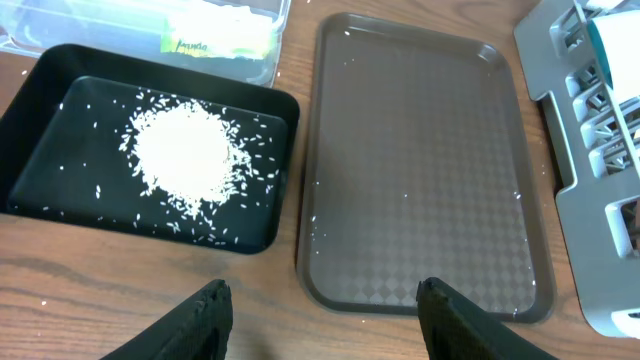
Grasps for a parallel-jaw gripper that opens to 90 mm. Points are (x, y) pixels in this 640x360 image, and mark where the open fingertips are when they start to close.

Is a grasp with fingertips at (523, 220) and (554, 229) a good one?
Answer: No

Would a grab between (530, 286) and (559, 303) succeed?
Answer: Yes

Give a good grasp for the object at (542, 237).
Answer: [[530, 257], [554, 266]]

